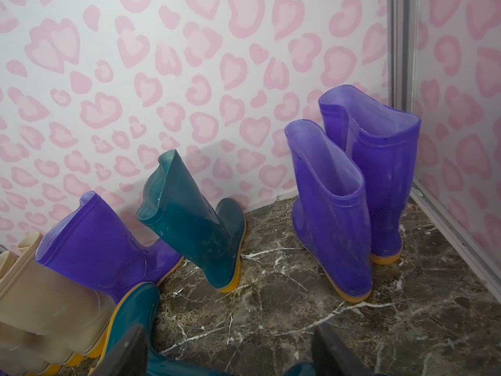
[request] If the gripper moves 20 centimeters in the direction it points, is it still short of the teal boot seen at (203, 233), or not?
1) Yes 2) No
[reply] 1
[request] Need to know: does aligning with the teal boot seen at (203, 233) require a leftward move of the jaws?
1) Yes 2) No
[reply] 1
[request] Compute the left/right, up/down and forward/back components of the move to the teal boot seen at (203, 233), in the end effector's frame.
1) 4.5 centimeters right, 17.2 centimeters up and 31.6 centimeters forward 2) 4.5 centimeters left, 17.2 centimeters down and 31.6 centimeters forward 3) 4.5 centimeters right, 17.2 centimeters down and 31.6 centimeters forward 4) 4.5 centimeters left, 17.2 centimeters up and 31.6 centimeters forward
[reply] 2
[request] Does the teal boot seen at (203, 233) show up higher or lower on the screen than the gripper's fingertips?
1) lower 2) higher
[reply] 2
